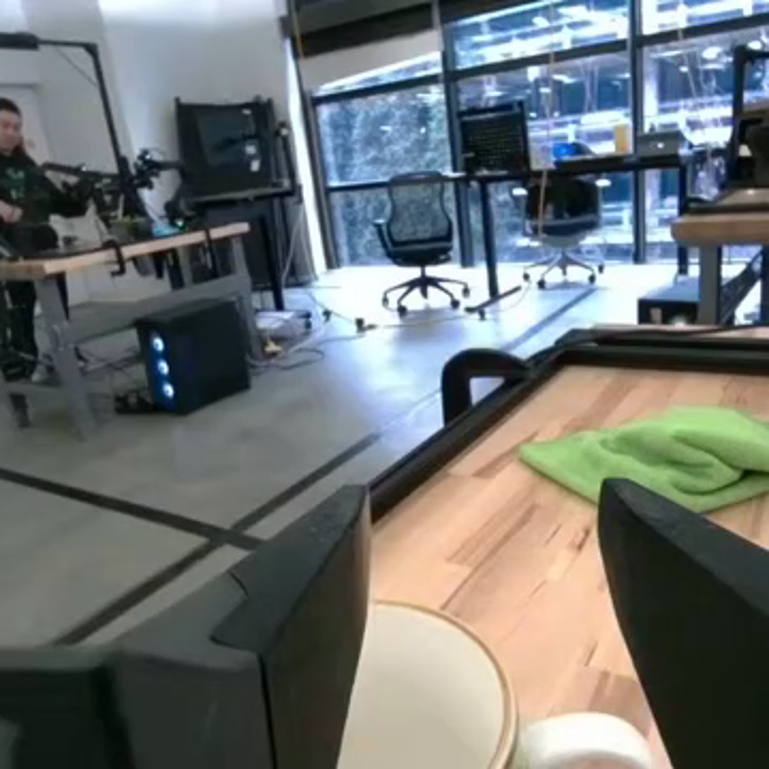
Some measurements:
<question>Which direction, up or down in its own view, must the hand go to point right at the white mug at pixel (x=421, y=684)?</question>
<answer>down</answer>
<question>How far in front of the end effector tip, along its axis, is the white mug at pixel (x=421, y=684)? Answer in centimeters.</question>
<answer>5.5</answer>
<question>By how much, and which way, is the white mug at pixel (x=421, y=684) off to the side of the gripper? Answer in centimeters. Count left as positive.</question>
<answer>0.9</answer>
